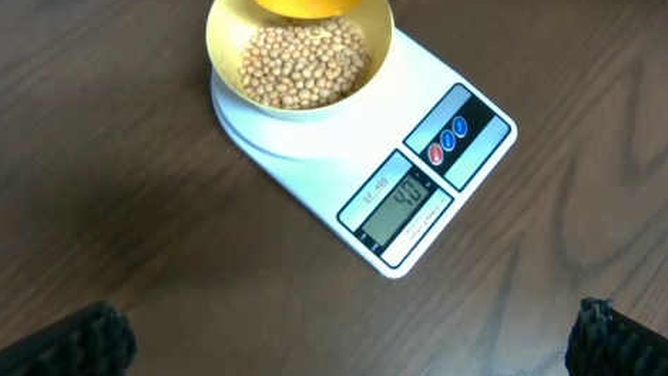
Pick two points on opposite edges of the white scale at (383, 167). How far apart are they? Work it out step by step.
Physical size: about 15.1 cm
Edges: (291, 193), (417, 44)
Apparent size = sqrt((417 - 291)^2 + (193 - 44)^2) = 195 px
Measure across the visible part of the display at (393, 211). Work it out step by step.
Physical size: about 5.2 cm
Edges: (372, 237), (419, 182)
Apparent size = sqrt((419 - 372)^2 + (237 - 182)^2) = 72 px
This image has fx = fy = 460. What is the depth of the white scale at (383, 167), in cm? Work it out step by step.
Distance = focal length * physical size / apparent size = 460 * 15.1 / 195 = 35.6 cm
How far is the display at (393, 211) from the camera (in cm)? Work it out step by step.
Distance = focal length * physical size / apparent size = 460 * 5.2 / 72 = 33.2 cm
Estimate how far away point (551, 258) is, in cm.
33.2
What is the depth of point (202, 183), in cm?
34.6
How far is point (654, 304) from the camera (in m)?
0.32
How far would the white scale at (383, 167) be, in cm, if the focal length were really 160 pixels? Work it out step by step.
Distance = focal length * physical size / apparent size = 160 * 15.1 / 195 = 12.4 cm
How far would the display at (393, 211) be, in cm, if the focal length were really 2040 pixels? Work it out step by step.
Distance = focal length * physical size / apparent size = 2040 * 5.2 / 72 = 147.3 cm
